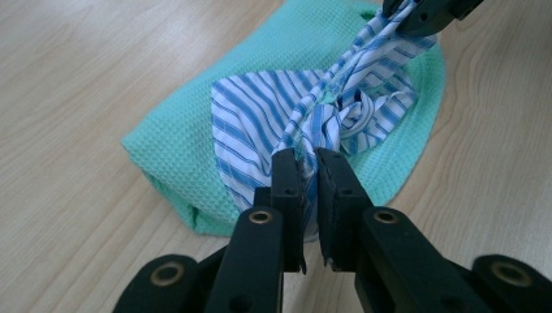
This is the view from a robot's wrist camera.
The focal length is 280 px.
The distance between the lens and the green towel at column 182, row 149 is 0.140 metres.
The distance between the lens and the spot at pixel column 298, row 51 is 0.169 metres.
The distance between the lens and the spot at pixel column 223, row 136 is 0.137 metres.
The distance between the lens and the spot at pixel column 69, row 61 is 0.211 metres.
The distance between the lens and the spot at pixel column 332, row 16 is 0.182 metres.
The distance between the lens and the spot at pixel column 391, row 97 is 0.158 metres.
